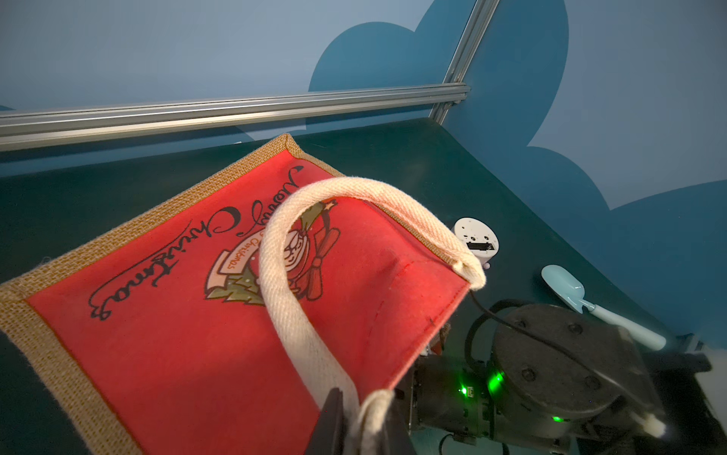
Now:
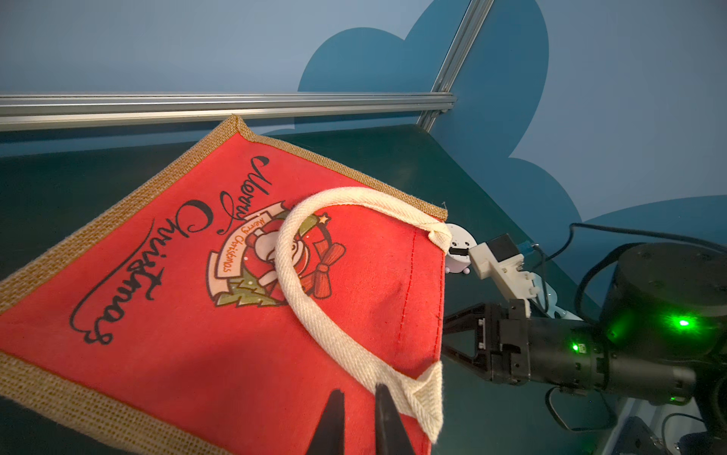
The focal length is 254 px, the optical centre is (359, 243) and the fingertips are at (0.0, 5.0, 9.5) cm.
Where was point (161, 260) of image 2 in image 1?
[180, 254]
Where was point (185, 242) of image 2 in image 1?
[206, 240]
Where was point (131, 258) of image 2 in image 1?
[160, 251]
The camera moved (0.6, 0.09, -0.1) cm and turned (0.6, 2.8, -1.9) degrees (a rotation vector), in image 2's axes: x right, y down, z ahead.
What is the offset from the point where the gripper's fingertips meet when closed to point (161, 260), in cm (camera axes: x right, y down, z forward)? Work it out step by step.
Match in image 1: (180, 254)
Lens distortion: small
Without the rotation = (180, 254) rotated by (-0.6, -2.8, 1.9) degrees = (160, 251)
Disparity in y = 251 − 260 = -9 px, too small to triangulate
Estimated depth ≈ 18.8 cm
Right of the camera ≈ -14.6 cm
Down from the camera ≈ 1.1 cm
Offset = (right, down, depth) − fingertips = (-14.6, 1.1, 18.8) − (0.0, 5.0, 9.5) = (-14.6, -3.9, 9.3) cm
Between the fingers? no
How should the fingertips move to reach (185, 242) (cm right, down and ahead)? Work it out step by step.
Match in image 1: (206, 240)
Lens distortion: small
Without the rotation = (206, 240) rotated by (-0.6, -2.8, 1.9) degrees = (189, 237)
Disparity in y = 237 − 242 = -5 px, too small to triangulate
Estimated depth ≈ 20.1 cm
Right of the camera = (x − centre x) × depth / focal length = (185 − 359) × 20.1 / 254 = -13.8 cm
Down from the camera = (y − centre y) × depth / focal length = (242 − 243) × 20.1 / 254 = -0.1 cm
Offset = (right, down, depth) − fingertips = (-13.8, -0.1, 20.1) − (0.0, 5.0, 9.5) = (-13.8, -5.1, 10.6) cm
Between the fingers? no
